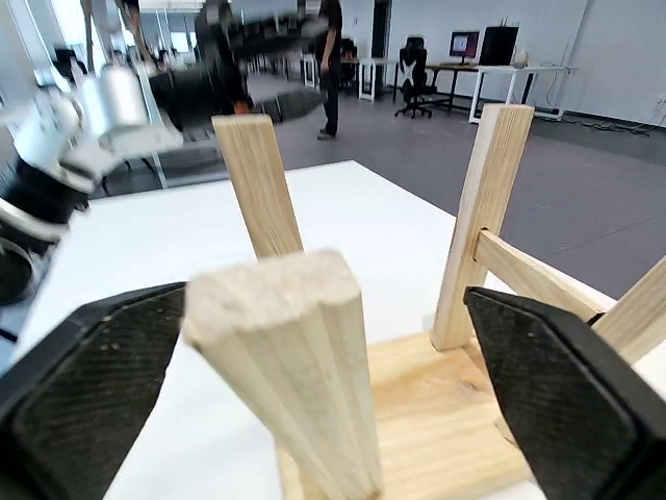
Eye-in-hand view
How far does the camera sit from the spot at pixel (628, 334)? Tell me briefly. Answer: 6.3 in from the camera.
What's the front-to-back distance from the spot at pixel (521, 328) to the spot at pixel (303, 91), relative to the camera? Tell me briefly. Answer: by 9.3 in
Give me the depth of the spot at pixel (127, 395). Tell me briefly. Answer: Roughly 2.8 in from the viewpoint.
Compute the depth of the spot at pixel (85, 358) in camera coordinates. Answer in a sentence. Answer: Its depth is about 2.3 in.
